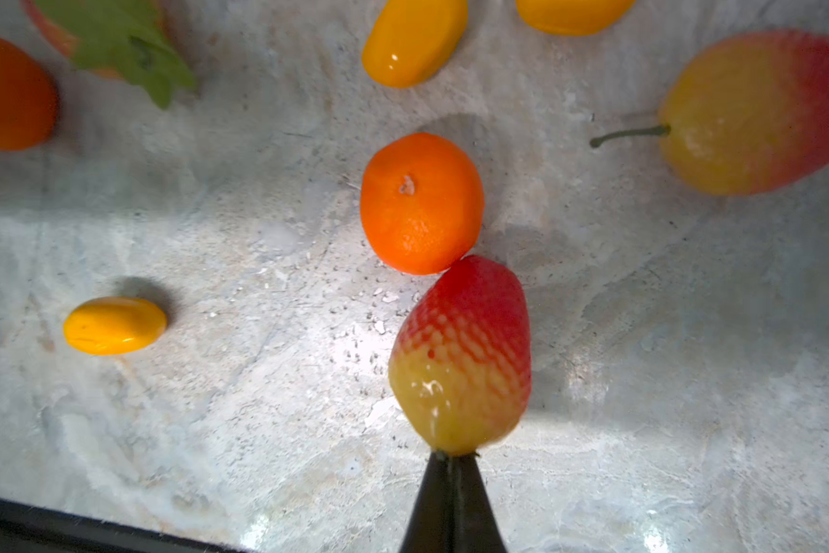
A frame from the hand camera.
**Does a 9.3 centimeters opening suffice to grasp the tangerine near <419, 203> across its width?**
yes

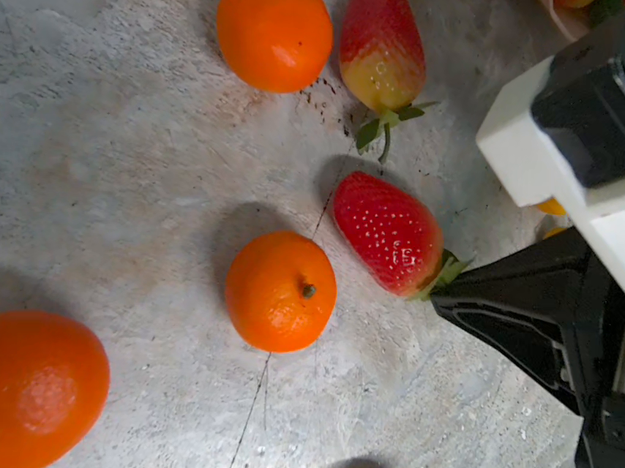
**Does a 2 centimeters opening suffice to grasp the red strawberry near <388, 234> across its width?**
no

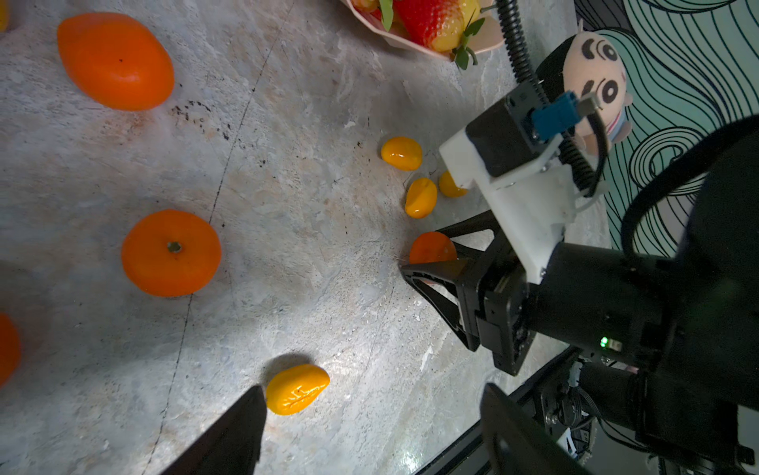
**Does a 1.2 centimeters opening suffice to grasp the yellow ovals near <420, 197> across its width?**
no

